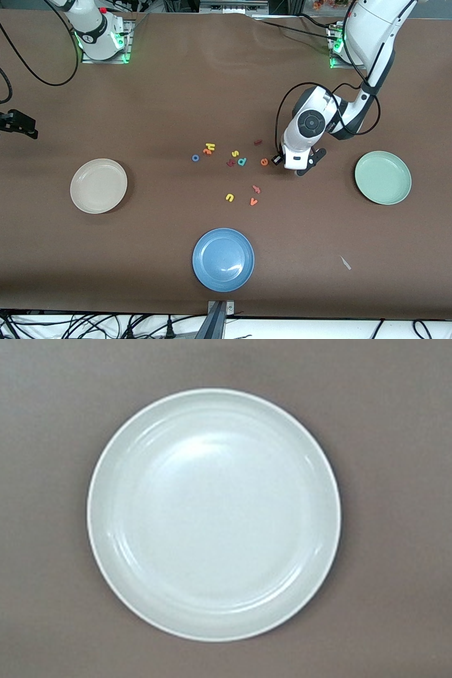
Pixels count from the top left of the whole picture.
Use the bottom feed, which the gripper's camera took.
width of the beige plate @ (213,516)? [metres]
That'd be about 0.200 m.
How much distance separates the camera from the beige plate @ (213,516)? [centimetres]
51.7 cm from the camera.
